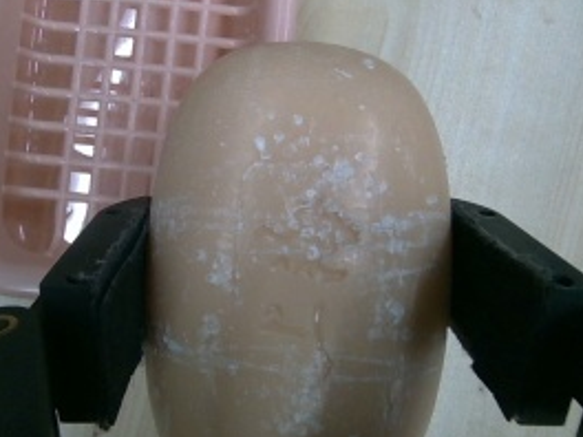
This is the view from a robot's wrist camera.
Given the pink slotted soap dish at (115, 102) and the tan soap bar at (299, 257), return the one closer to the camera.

The tan soap bar

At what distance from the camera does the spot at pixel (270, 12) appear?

121 mm

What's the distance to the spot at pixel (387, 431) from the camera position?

78 mm

